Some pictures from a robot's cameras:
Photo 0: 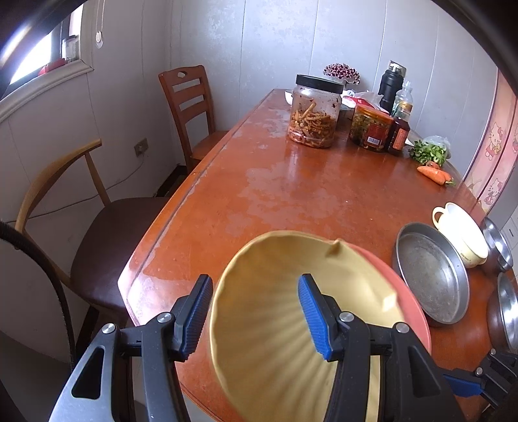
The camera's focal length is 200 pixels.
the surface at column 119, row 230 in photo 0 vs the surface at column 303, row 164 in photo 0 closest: surface at column 303, row 164 in photo 0
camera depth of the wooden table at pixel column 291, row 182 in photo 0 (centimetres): 27
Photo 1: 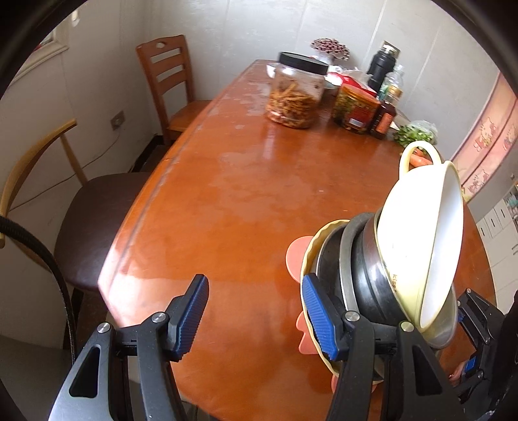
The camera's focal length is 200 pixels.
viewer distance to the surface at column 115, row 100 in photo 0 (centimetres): 61
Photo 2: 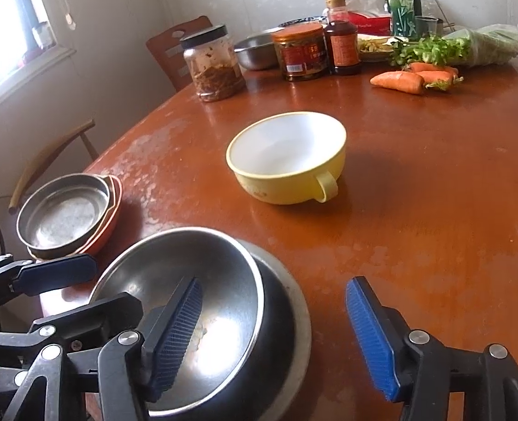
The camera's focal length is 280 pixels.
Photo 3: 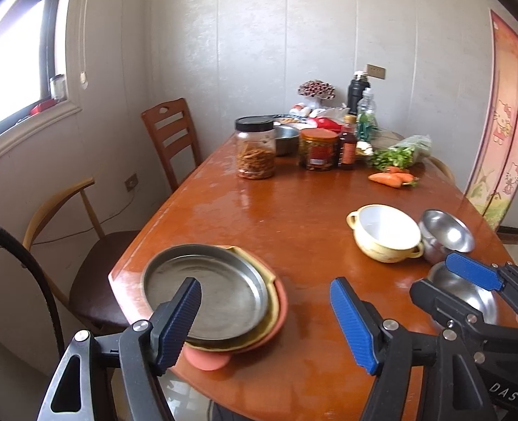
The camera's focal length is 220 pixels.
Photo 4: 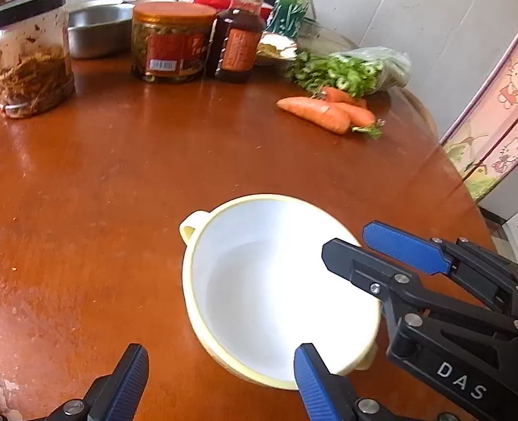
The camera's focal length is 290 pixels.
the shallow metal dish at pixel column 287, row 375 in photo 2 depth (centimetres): 12
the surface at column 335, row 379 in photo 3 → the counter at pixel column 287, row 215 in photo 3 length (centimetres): 29
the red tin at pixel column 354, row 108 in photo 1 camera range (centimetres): 34
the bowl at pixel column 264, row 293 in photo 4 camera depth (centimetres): 18
